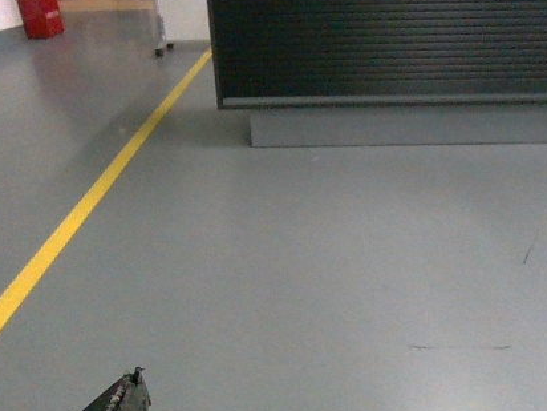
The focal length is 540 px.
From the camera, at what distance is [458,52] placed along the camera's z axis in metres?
1.606

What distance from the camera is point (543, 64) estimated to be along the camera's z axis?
1.601 metres

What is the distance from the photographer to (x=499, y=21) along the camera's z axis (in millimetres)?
1564

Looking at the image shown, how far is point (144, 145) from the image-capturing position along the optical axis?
1.908 metres

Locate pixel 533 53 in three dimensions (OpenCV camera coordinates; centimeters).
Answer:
(78.0, -45.6, 159.1)

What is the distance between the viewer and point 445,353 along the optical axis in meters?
0.891

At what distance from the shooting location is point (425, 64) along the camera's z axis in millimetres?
1627

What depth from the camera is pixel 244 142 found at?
74.93 inches

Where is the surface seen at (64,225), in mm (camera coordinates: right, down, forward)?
(-528, 53, 1391)

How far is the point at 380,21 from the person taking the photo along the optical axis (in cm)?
158.7

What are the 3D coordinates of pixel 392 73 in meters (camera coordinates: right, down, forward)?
(0.363, -0.400, 1.644)

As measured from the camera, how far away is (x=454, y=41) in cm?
159.5

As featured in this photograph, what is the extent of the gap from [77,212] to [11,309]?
16.59 inches
